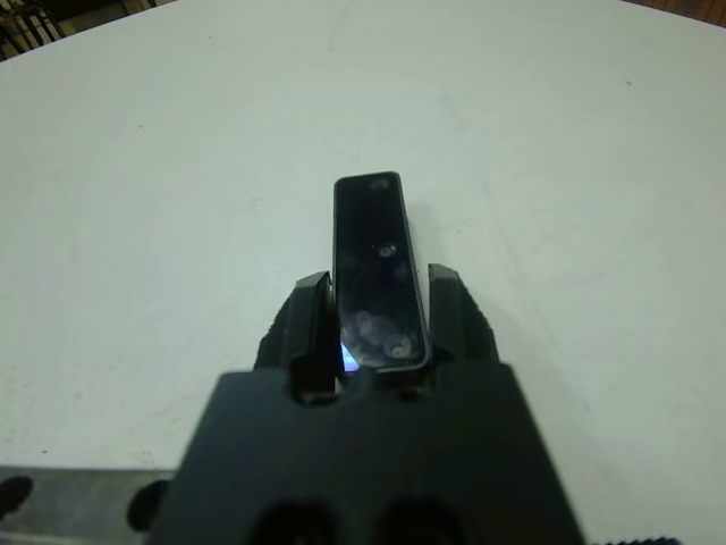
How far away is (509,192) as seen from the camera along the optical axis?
0.577 feet

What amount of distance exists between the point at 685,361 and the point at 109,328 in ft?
0.762

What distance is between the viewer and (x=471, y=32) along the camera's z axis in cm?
29.2

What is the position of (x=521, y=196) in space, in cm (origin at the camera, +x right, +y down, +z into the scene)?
(7.5, -4.8, 17.3)

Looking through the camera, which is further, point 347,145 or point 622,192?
point 347,145

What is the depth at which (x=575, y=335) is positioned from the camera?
0.424 feet

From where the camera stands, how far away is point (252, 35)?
324 mm

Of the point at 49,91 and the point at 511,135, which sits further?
the point at 49,91

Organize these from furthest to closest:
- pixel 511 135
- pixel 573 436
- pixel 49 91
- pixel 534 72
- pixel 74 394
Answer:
pixel 49 91 > pixel 534 72 > pixel 511 135 > pixel 74 394 > pixel 573 436

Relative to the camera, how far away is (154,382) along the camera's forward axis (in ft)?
0.433

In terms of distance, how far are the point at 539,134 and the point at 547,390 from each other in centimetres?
15.8

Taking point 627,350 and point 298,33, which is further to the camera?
point 298,33

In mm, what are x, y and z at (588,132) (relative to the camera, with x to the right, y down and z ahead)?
(128, -95, 200)

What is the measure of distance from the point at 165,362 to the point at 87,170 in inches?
6.72

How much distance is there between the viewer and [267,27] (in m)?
0.333

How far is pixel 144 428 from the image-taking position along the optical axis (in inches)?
4.79

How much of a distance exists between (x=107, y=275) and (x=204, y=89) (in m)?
0.185

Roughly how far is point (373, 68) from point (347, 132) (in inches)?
3.47

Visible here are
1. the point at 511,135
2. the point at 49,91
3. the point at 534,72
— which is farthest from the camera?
the point at 49,91

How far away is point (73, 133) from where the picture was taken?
24.9 centimetres

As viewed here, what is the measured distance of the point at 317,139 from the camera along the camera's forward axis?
0.216 meters

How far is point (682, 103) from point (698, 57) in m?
0.087

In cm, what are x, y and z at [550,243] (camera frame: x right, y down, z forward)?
(8.1, -2.2, 15.5)
